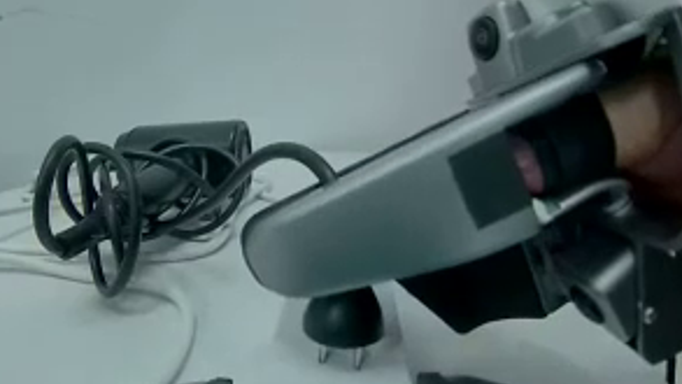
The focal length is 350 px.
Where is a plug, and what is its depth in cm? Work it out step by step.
Position in the image: (343, 313)
Opposite edges: (310, 339), (382, 323)
Size in pixels = √((382 − 310)² + (339 − 323)²) = 74 px
Real size ≈ 2.6 cm
Depth = focal length × real size / size in pixels = 350 × 2.6 / 74 = 12.3 cm
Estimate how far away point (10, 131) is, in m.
0.314
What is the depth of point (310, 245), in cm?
10.1
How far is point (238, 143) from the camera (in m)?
0.295
